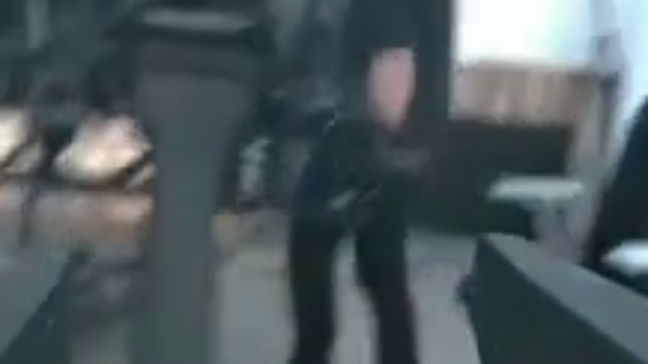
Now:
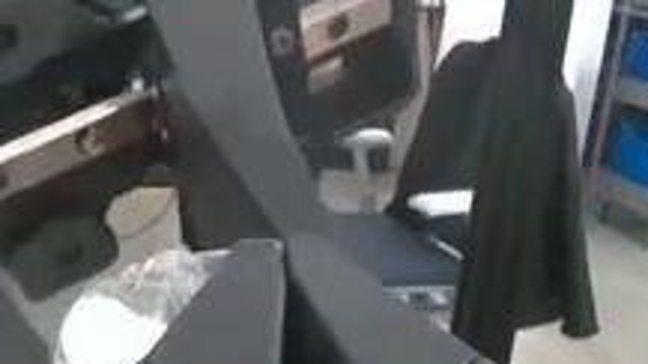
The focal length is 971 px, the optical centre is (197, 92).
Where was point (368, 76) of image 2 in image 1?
moved
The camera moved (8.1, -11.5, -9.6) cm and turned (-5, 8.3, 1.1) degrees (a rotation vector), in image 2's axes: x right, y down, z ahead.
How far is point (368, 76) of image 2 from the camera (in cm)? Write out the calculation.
In image 1: it moved, so can't triangulate
Depth ≈ 21.8 cm
